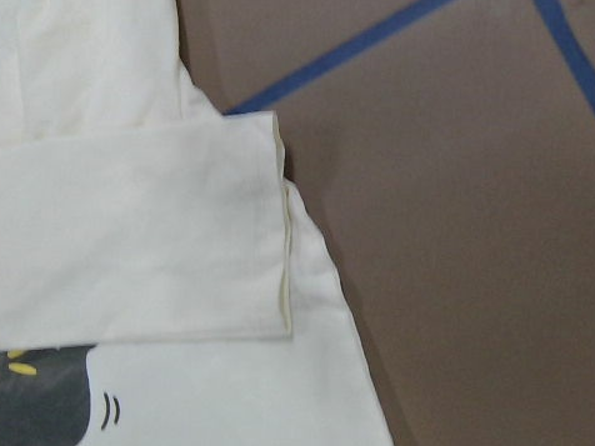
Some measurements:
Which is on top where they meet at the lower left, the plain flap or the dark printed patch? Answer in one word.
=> Flap
Distance of the point seen at (234, 239) from the lens? Tell me briefly.
=> The camera is 12.5 inches from the point seen at (234, 239).
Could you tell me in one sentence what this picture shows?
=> A white piece of fabric, probably a shirt with a dark printed design, lies with one part folded over itself on a brown surface marked with blue lines.
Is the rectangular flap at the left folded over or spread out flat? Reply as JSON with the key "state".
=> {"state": "folded over"}
From where this photo was taken, how far away is the point at (186, 189)? Tell me briefly.
=> I'd say 13.1 inches.
Estimate the true distance between the point at (103, 431) and the point seen at (234, 239). Tell me briefly.
=> ~5.5 inches
Is the point at (103, 431) nearer to the camera than the point at (526, 199), or the other way round? Tell me briefly.
=> That would be the point at (526, 199).
